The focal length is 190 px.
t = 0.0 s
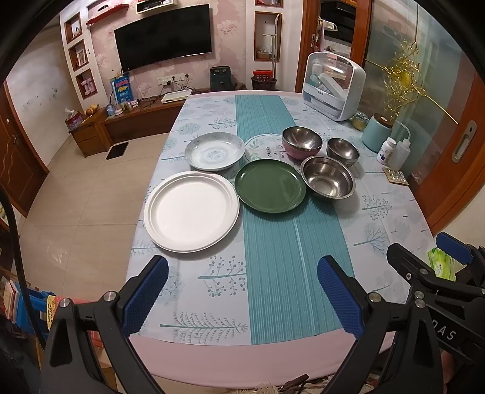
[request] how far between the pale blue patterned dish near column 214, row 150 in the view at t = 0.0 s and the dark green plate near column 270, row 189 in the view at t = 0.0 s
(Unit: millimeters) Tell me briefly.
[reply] Just about 219 mm.
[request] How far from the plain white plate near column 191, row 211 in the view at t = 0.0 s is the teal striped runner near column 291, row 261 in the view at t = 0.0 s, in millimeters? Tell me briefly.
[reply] About 248 mm.
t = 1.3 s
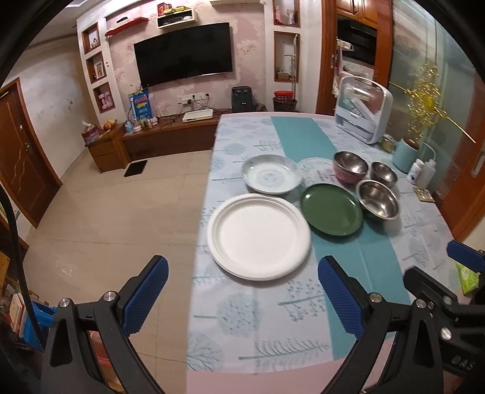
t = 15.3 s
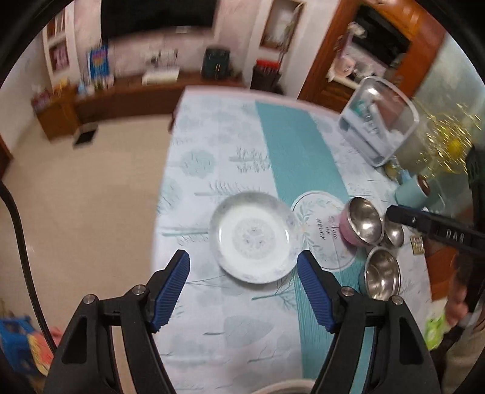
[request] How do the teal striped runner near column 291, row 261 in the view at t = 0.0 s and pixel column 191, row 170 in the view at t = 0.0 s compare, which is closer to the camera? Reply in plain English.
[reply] The teal striped runner near column 291, row 261 in the view at t = 0.0 s, I think.
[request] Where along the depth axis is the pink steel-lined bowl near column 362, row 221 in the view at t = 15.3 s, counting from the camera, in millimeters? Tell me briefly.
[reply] It's roughly 384 mm from the lens.
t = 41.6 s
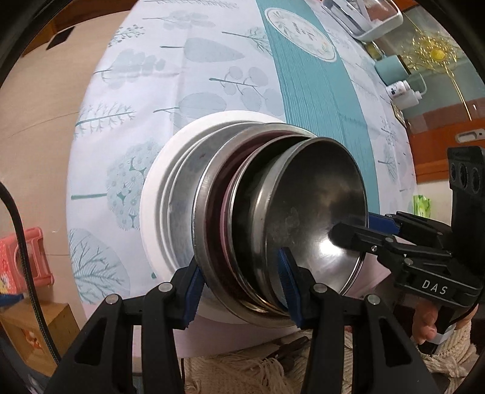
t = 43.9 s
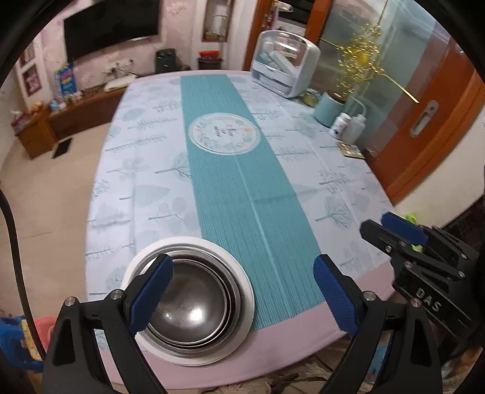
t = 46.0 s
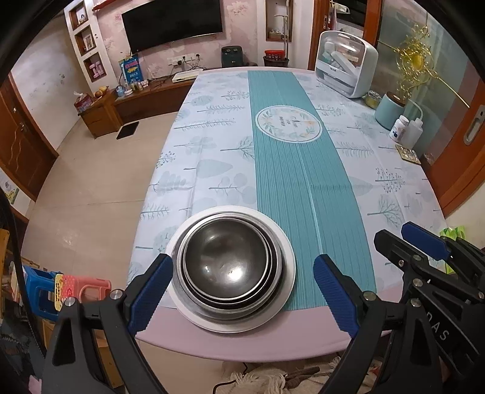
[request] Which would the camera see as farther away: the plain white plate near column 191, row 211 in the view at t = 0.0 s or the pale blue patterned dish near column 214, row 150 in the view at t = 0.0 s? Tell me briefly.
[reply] It's the pale blue patterned dish.
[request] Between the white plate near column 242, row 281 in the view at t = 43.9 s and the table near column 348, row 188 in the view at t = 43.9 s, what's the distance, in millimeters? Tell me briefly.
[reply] Close to 405 mm.
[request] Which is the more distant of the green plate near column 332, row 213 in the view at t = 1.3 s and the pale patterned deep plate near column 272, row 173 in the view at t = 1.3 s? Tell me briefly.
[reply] Farther: the pale patterned deep plate
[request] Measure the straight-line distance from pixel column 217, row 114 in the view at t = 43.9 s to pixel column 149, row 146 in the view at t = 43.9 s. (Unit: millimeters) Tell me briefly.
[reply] I get 246 mm.
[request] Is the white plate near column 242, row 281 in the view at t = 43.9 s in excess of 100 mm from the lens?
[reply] Yes
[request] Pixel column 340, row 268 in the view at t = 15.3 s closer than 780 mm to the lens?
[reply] Yes
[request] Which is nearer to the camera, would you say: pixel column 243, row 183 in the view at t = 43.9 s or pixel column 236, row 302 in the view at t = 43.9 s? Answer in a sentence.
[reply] Pixel column 236, row 302 in the view at t = 43.9 s is nearer the lens.
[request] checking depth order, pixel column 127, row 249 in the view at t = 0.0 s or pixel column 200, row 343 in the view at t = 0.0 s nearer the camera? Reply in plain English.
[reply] Pixel column 200, row 343 in the view at t = 0.0 s, by the look of it.
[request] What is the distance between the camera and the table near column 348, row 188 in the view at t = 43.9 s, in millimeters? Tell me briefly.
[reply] Estimated at 482 mm.
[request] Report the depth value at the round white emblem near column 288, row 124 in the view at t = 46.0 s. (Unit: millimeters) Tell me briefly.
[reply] Close to 507 mm.
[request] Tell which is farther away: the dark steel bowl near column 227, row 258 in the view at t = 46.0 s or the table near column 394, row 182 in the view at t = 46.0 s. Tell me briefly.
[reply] I'd go with the table.
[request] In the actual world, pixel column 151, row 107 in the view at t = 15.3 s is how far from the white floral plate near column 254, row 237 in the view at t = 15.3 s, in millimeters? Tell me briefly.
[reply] It's about 1668 mm.
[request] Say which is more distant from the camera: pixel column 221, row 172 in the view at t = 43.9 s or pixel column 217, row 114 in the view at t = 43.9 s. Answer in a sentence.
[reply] It would be pixel column 217, row 114 in the view at t = 43.9 s.
